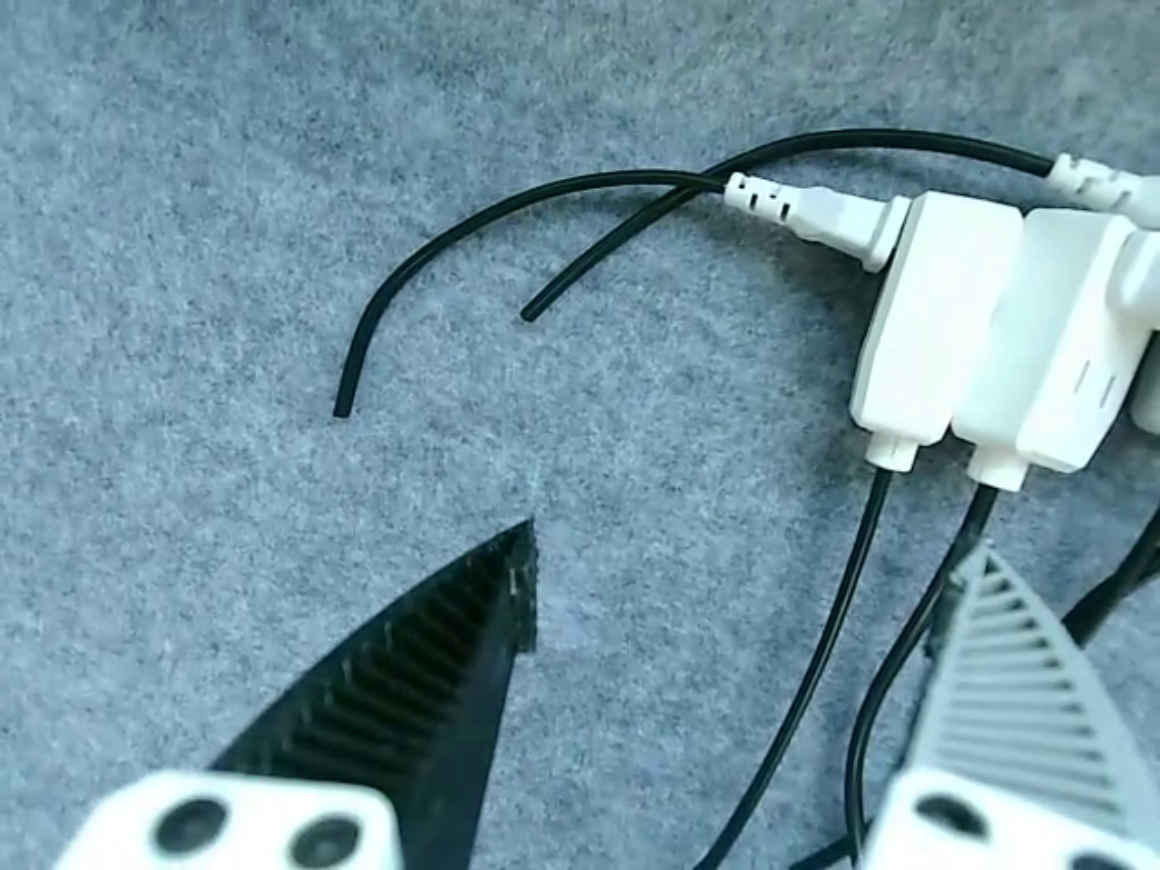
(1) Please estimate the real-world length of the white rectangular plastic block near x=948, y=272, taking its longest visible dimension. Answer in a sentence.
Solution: The object referred to as the white rectangular plastic block near x=948, y=272 is roughly 5.5cm long.
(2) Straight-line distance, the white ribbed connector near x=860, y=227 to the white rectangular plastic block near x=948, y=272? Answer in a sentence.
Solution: A string stretched from the white ribbed connector near x=860, y=227 to the white rectangular plastic block near x=948, y=272 would measure 2.0cm.
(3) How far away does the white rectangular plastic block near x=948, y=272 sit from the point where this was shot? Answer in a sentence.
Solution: In this image, the depth of the white rectangular plastic block near x=948, y=272 is roughly 16.1cm.
